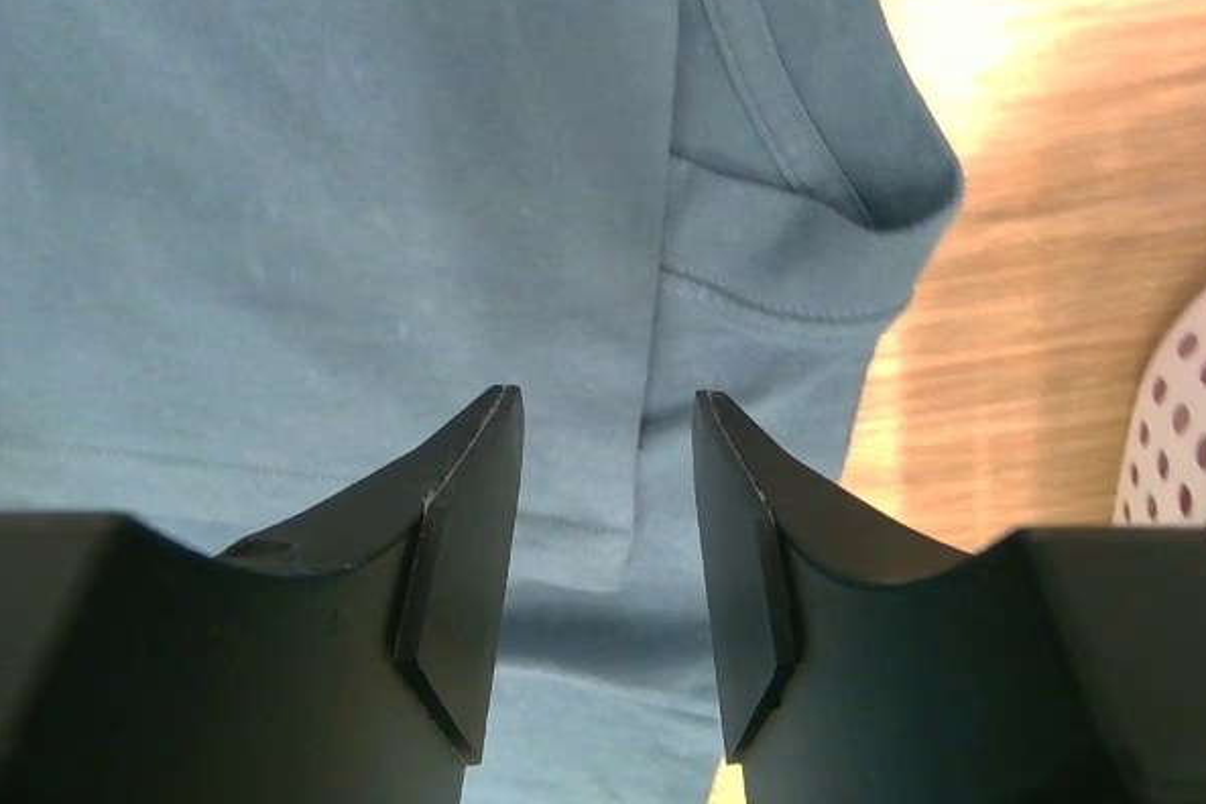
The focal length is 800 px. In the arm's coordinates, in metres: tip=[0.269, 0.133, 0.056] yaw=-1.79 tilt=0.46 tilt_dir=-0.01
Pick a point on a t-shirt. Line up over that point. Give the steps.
T-shirt: pixel (363, 127)
Where the gripper would land: (625, 312)
Offset right in the picture ≈ -0.059 m
Offset up in the picture ≈ 0.043 m
Picture right, in the arm's axes = (cos(yaw), sin(yaw)) = (cos(-1.79), sin(-1.79)) = (-0.217, -0.976)
Picture up, in the arm's axes = (-sin(yaw), cos(yaw)) = (0.976, -0.217)
Move = offset right · picture right + offset up · picture up = -0.059 · (-0.217, -0.976) + 0.043 · (0.976, -0.217) = (0.055, 0.048) m
Goal = tip + move = (0.269, 0.133) + (0.055, 0.048) = (0.324, 0.181) m
Length of the move = √(0.055² + 0.048²) = 0.073 m
Lined up to begin with (within 0.02 m)? 0.073 ≥ 0.02, so no
